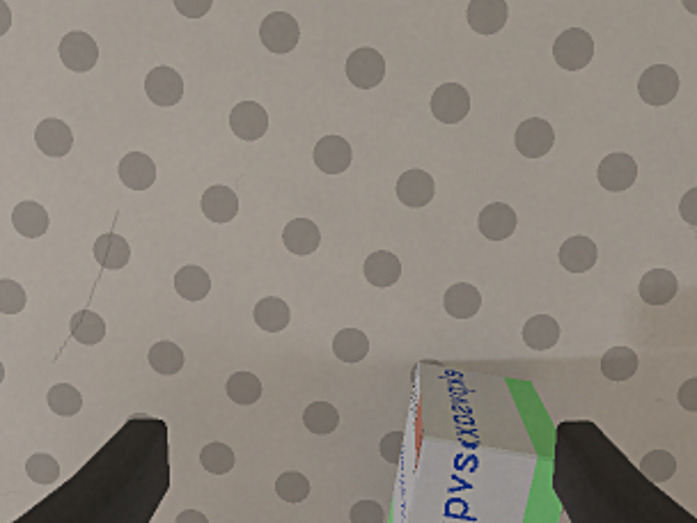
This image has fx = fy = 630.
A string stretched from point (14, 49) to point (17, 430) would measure one hundred thirty-three millimetres.
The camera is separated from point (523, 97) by one hundred ninety-eight millimetres.
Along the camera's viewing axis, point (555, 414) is two hundred seventeen millimetres out.
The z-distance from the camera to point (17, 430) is two hundred thirty-five millimetres.
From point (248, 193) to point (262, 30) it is fifty-two millimetres.
